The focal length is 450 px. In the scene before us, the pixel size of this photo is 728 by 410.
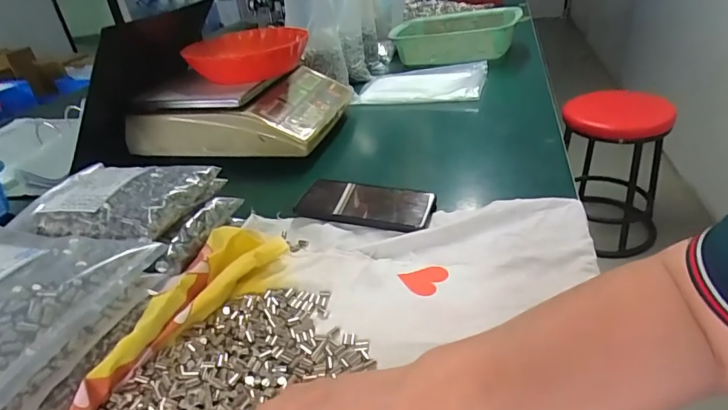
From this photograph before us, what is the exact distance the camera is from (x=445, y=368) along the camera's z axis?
0.844ft

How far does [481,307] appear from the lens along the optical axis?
15.33 inches

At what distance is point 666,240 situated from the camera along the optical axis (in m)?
1.528

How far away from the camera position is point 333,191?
0.585 metres

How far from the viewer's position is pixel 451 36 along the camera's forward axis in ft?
3.220

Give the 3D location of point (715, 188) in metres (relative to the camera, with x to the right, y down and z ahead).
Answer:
(1.156, -0.054, 1.477)

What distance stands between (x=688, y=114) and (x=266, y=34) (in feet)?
4.180

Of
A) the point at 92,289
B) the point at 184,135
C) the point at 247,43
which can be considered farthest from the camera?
the point at 247,43

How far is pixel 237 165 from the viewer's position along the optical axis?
716mm

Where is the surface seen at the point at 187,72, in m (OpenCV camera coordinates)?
(-0.281, -0.210, 0.715)

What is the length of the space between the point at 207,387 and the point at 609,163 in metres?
1.698

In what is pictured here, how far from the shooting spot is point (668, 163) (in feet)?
4.705

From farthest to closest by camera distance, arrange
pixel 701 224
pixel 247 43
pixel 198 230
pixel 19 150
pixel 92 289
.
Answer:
1. pixel 701 224
2. pixel 19 150
3. pixel 247 43
4. pixel 198 230
5. pixel 92 289

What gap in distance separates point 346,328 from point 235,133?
40.3cm

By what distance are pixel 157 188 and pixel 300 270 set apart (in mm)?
166

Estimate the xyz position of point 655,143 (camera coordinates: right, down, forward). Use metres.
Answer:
(0.884, -0.188, 1.365)

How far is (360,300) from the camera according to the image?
1.366ft

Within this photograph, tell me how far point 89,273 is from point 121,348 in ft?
0.203

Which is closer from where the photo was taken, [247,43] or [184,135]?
[184,135]

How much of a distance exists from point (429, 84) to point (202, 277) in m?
0.634

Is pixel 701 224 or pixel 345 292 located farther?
pixel 701 224

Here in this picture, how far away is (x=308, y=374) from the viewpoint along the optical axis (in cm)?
34.9

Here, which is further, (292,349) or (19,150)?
(19,150)
